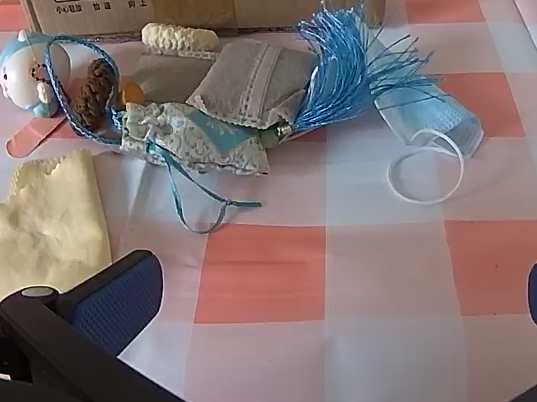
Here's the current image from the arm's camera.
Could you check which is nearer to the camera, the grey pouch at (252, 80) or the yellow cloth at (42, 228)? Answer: The yellow cloth.
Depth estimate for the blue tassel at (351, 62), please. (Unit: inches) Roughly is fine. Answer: Roughly 11 in.
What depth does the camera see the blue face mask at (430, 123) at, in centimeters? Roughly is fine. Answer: Roughly 28 cm.
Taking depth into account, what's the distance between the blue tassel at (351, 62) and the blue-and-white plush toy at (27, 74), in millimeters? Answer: Roughly 181 mm.
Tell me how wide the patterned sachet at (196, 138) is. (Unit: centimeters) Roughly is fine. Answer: Roughly 3 cm.
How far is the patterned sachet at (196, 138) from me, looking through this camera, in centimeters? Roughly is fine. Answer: Roughly 26 cm.
